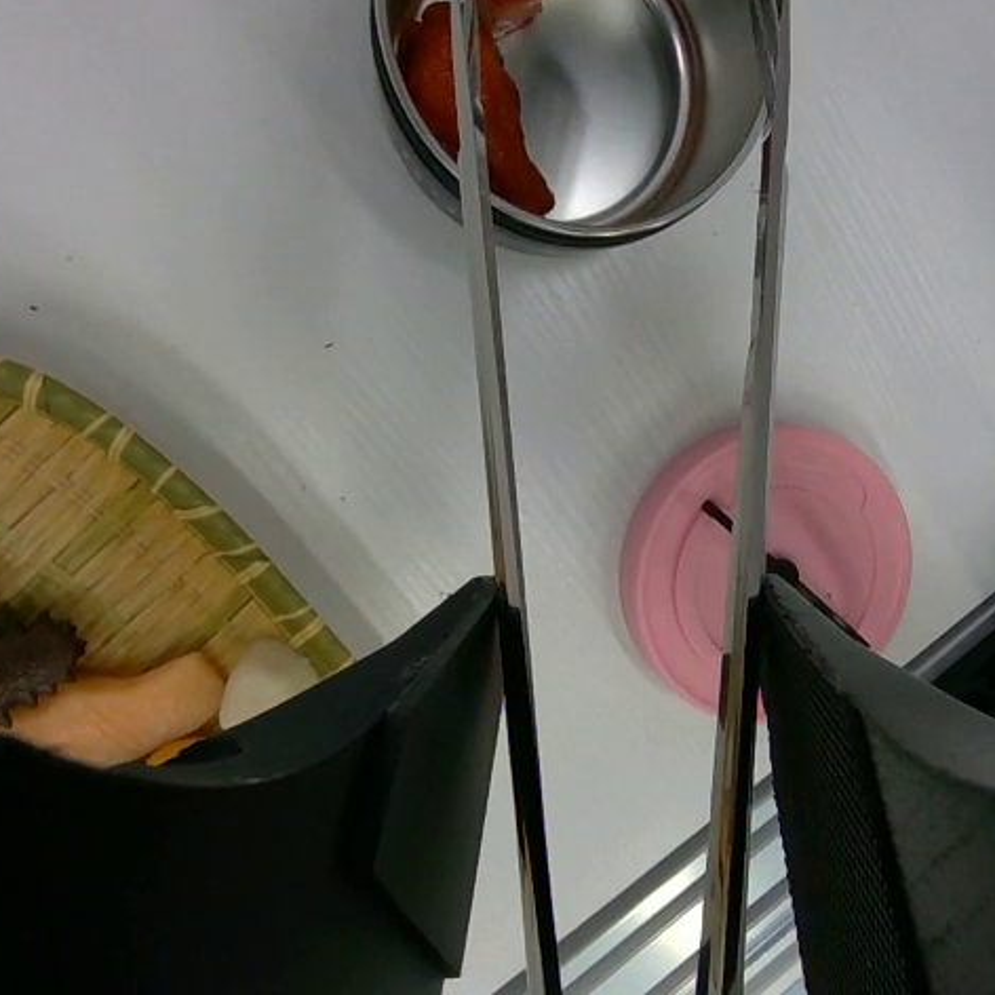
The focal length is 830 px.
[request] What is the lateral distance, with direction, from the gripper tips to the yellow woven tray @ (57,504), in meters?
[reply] Left by 0.178 m
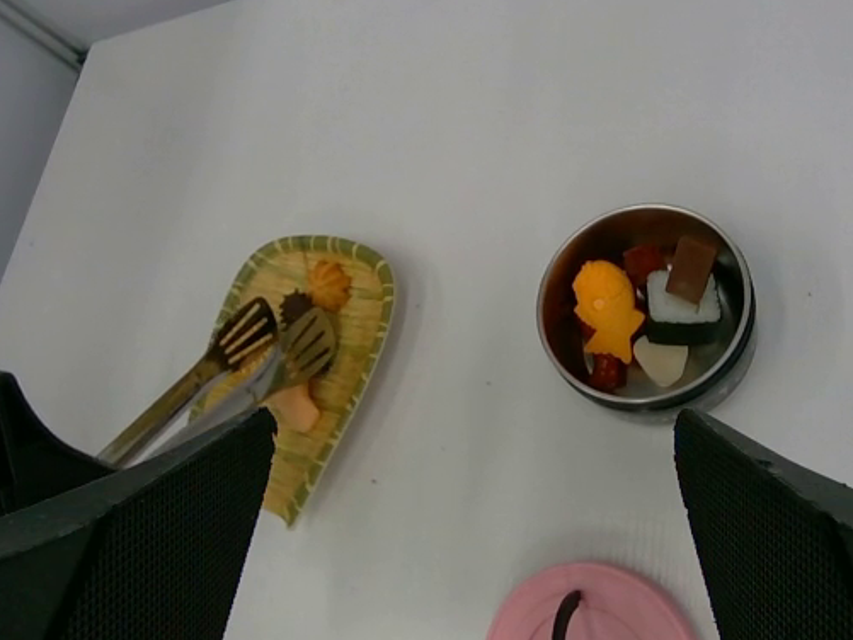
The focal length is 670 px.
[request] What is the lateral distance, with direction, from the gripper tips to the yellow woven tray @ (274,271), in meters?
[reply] Left by 0.168 m
